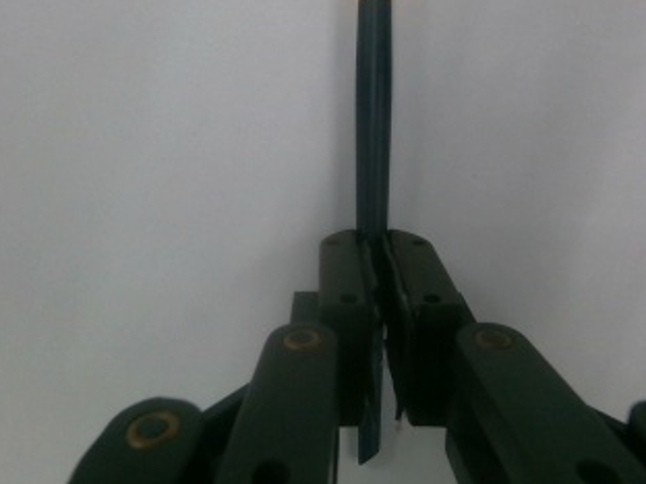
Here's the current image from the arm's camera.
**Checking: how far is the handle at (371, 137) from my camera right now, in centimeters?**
9.1 centimeters

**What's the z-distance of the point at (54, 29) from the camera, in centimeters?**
10.7 centimeters

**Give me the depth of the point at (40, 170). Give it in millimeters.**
110 millimeters

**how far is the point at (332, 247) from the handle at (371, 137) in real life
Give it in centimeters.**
2.4 centimeters

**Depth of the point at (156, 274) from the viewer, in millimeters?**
112 millimeters

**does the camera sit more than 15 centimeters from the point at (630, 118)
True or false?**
false

